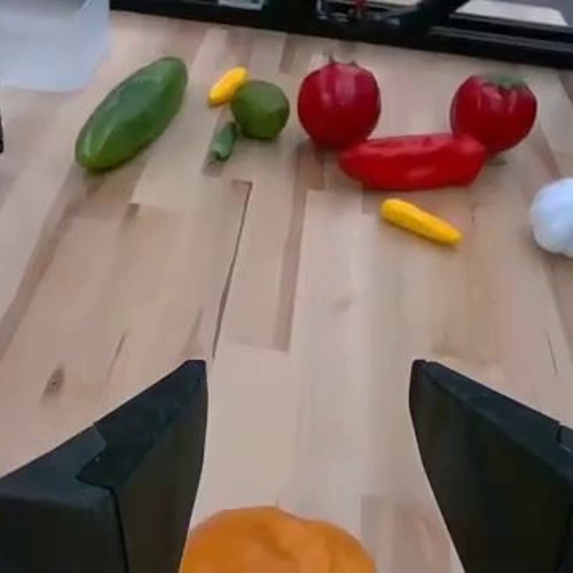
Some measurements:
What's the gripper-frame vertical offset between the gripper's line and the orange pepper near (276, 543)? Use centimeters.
Down by 10.1 centimeters
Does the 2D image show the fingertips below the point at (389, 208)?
Yes
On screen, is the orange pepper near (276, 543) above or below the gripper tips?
Below
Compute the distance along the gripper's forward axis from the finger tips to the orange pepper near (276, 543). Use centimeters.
5.4 centimeters
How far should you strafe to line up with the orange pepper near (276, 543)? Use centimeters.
Left by 0.6 centimeters
